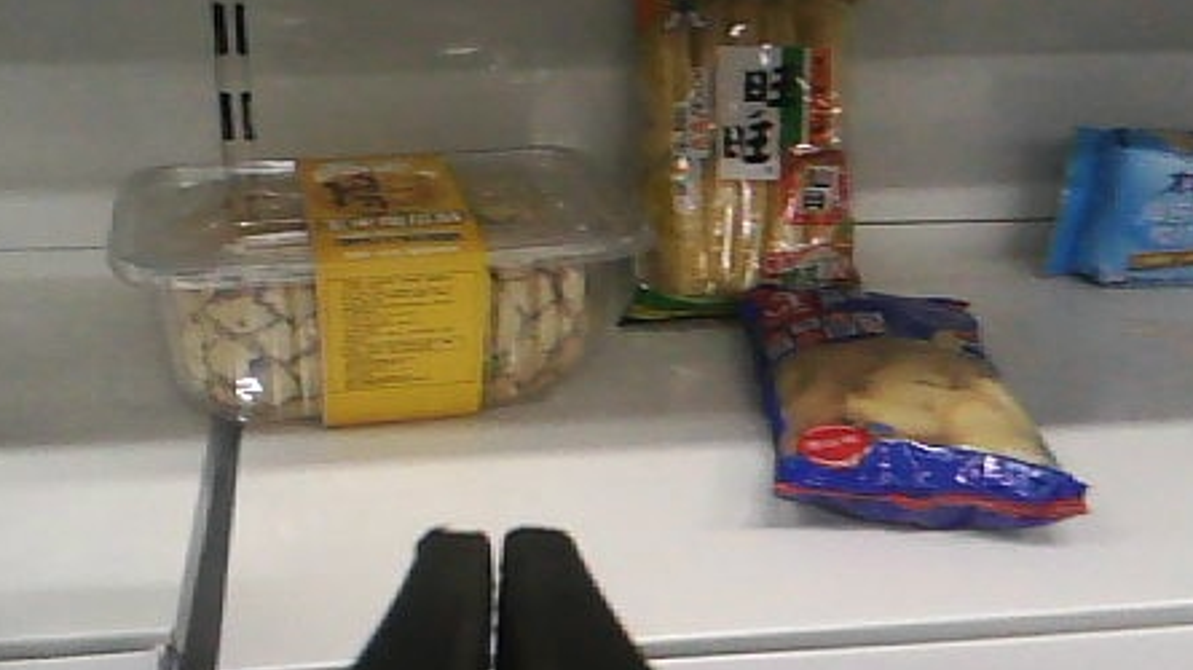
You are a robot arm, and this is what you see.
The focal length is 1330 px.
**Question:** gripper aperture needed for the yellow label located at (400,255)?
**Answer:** 74 mm

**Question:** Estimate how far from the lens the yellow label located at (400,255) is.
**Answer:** 562 mm

